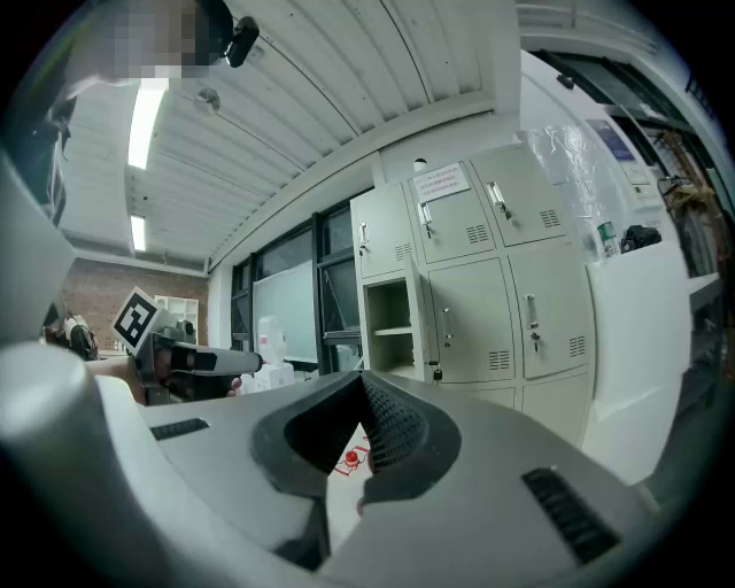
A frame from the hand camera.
What's farther from the viewpoint: pixel (260, 208) or pixel (283, 364)?
A) pixel (283, 364) B) pixel (260, 208)
B
Is pixel (330, 252) less than 400 cm away from where the picture was taken?
A) No B) Yes
B
What's the camera-distance offset of pixel (232, 268) beyond pixel (264, 308)?
A) 41 cm B) 77 cm
B
From where this photo was taken, how far away is pixel (234, 312)?
A) 160 cm B) 318 cm
B
Give me the range from the camera to pixel (253, 183).
A) 253 cm B) 173 cm
B
Length of the straight line joining pixel (234, 312) and pixel (264, 308)?
A) 128 cm B) 230 cm
A
